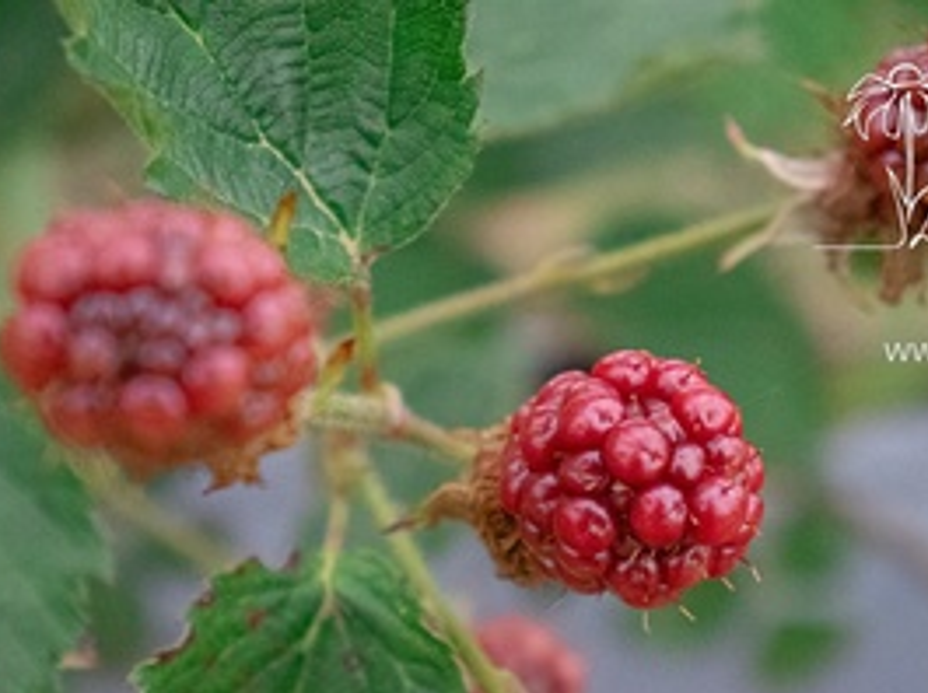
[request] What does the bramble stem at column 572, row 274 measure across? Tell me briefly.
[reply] I'd put it at 0.2 centimeters.
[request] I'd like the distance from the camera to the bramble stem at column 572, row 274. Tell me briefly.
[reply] Its depth is about 22.0 centimeters.
